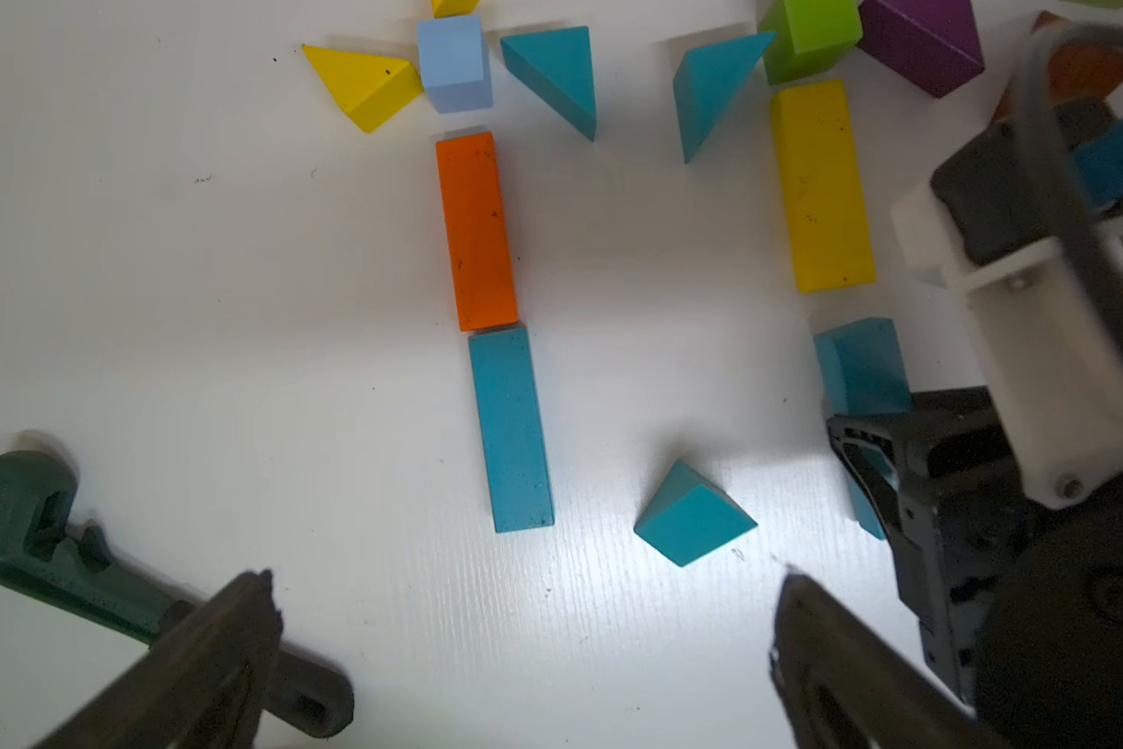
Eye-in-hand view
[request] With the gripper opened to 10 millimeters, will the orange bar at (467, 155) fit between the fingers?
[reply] no
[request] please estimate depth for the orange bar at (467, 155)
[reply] about 250 millimeters
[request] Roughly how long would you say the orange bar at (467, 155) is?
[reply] about 88 millimeters
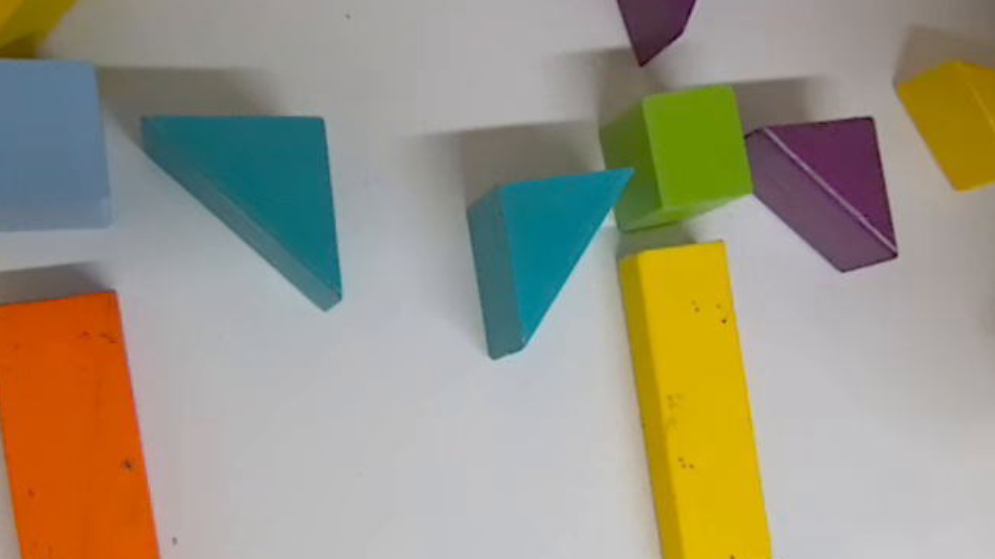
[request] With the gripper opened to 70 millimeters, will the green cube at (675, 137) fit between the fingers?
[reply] yes
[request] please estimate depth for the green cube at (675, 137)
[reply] about 284 millimeters
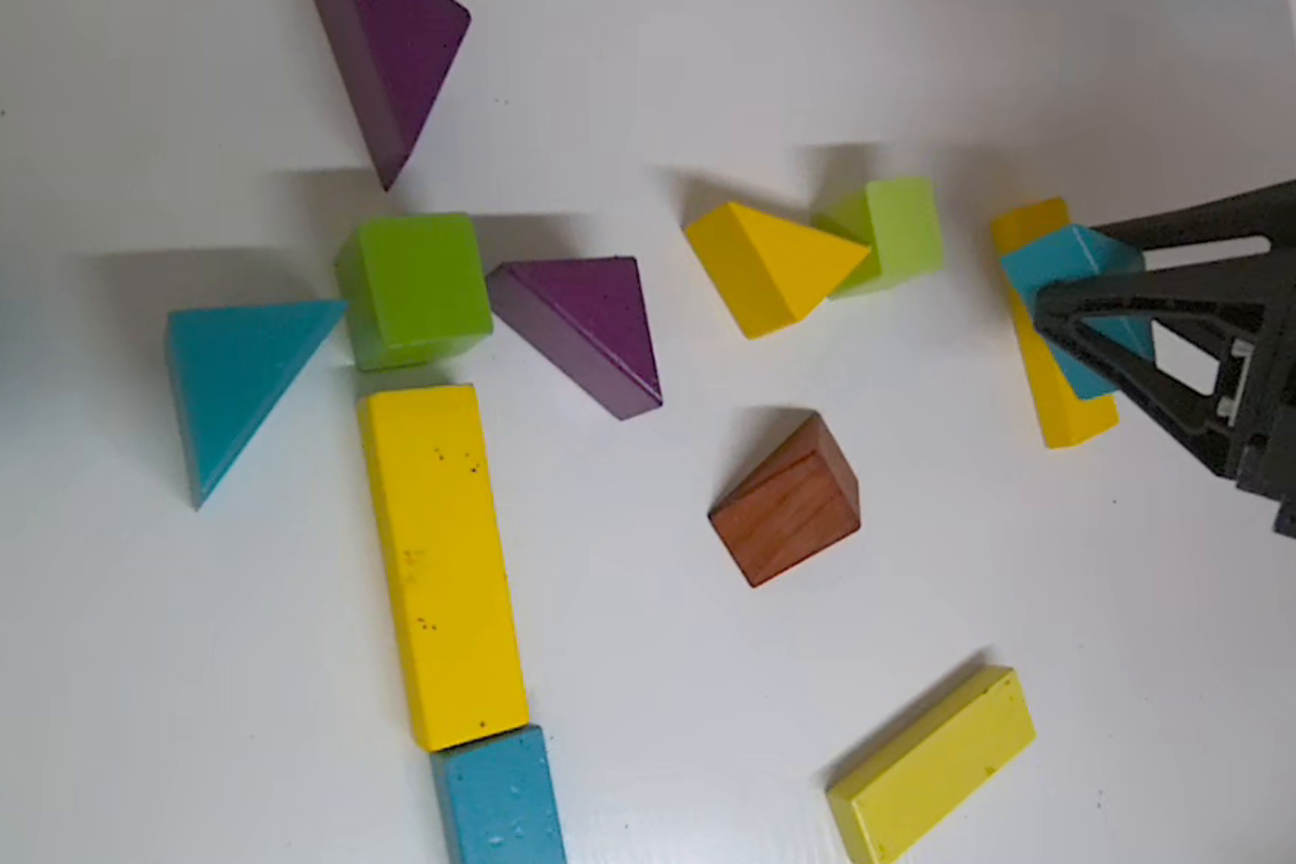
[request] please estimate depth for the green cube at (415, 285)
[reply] about 246 millimeters
